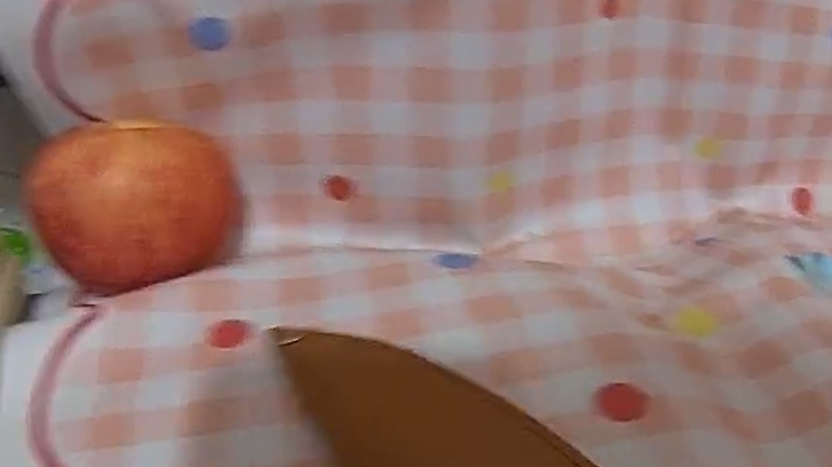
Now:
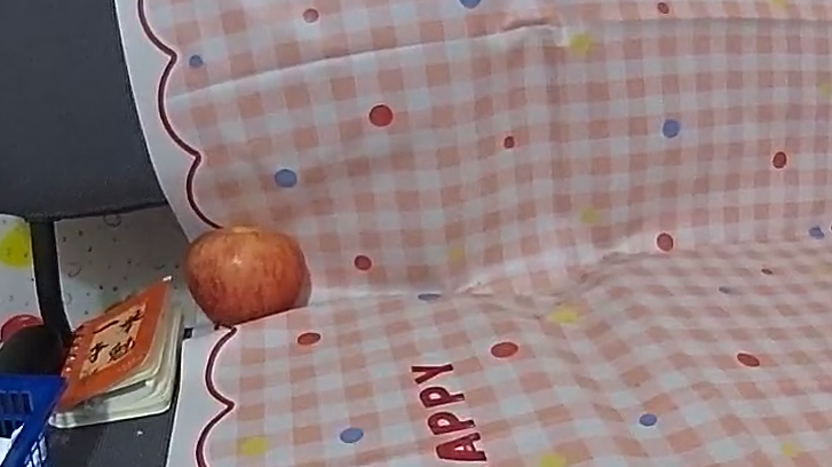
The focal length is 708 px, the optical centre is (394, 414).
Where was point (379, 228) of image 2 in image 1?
[373, 129]
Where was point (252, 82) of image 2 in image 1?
out of view
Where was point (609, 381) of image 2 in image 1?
out of view
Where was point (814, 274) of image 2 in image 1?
out of view
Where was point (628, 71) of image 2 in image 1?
out of view
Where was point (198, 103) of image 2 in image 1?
out of view
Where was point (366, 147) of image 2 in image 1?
out of view
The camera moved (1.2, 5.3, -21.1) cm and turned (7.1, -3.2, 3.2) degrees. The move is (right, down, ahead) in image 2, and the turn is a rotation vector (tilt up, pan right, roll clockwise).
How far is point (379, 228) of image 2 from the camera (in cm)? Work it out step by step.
In image 1: (373, 129)
Lens distortion: too large to triangulate
Estimated depth ≈ 49.1 cm
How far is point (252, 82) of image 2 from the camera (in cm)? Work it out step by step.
In image 1: out of view, so can't triangulate
Estimated depth ≈ 41.4 cm
